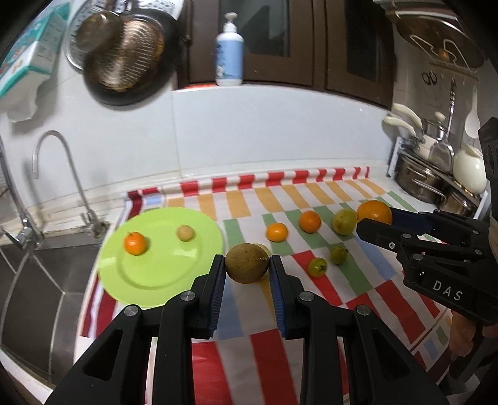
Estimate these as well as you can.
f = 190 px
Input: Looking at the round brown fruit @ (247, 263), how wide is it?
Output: Best guess: 2.6 cm.
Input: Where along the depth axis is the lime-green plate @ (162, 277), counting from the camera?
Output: Its depth is about 25.1 cm.
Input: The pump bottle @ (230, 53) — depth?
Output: Its depth is about 30.3 cm.
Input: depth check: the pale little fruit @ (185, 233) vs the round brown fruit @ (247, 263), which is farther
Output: The pale little fruit, it's more distant.
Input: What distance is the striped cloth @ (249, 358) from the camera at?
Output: The depth is 16.6 cm.
